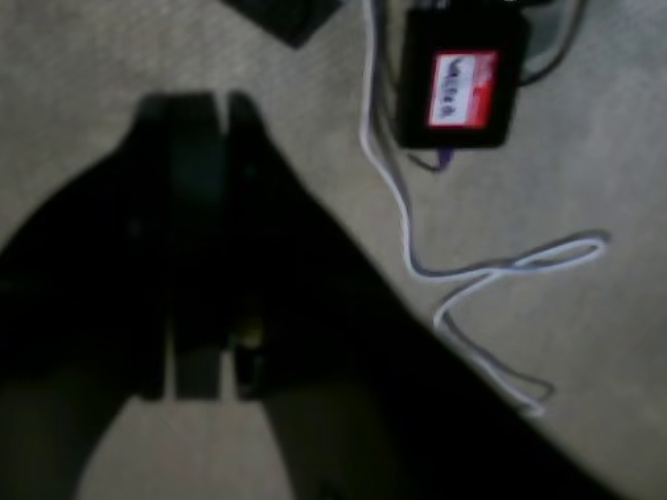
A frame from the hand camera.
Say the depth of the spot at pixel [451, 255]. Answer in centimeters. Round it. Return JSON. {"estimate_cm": 96}
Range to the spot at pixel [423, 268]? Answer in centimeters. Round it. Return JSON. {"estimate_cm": 97}
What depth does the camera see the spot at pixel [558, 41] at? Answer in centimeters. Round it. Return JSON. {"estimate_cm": 76}
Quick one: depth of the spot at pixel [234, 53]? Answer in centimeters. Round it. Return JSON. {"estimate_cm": 70}
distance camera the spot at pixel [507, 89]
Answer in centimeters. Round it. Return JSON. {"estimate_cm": 66}
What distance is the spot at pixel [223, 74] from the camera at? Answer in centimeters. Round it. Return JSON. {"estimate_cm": 71}
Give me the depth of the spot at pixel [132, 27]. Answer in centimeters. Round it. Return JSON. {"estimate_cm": 66}
